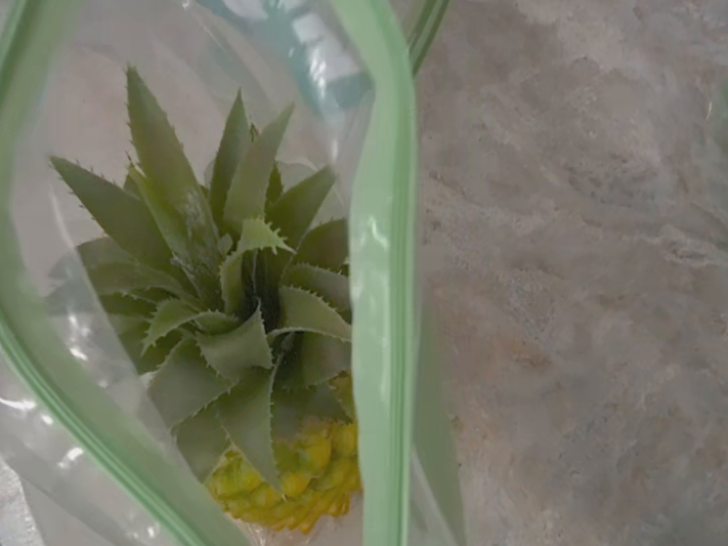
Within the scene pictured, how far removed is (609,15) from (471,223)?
0.202m

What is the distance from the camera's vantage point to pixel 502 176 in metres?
0.470

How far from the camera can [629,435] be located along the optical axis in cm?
41.1

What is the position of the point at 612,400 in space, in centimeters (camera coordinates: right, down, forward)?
(14.8, 7.1, 41.8)

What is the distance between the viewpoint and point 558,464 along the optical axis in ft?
1.322

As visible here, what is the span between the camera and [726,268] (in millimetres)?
453

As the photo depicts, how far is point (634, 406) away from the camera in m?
0.417

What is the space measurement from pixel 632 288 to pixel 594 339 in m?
0.043

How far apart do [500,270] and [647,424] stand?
0.397ft

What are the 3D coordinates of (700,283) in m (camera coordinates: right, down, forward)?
(0.216, 0.006, 0.448)

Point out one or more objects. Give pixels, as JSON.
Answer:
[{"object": "green strip", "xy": [380, 363]}]

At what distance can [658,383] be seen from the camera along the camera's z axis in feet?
1.387

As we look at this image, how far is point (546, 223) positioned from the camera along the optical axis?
45.9cm

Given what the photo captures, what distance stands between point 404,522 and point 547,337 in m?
0.357

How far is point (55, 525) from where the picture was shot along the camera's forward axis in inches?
14.48
